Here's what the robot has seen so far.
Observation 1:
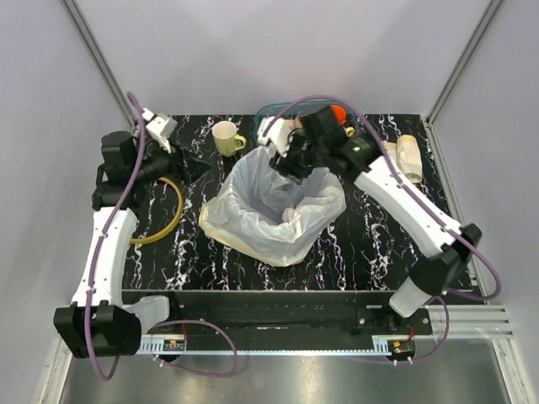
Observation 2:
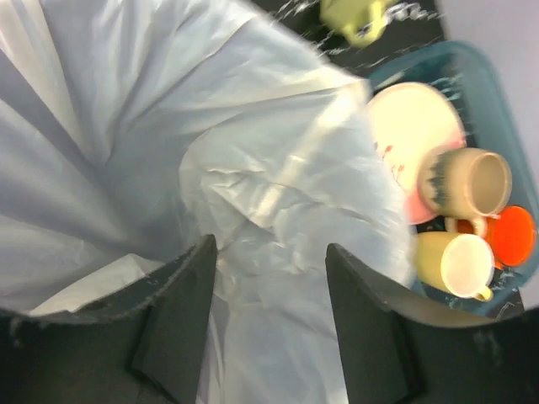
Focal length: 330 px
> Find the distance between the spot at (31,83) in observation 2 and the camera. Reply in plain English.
From the lens, the spot at (31,83) in observation 2 is about 6.1 inches away.
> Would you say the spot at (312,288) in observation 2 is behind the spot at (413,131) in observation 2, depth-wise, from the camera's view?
No
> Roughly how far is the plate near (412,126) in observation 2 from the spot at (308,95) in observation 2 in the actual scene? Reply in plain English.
The 3D distance between the plate near (412,126) in observation 2 and the spot at (308,95) in observation 2 comes to 15.0 inches.
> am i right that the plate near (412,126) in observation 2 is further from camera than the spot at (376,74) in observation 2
Yes
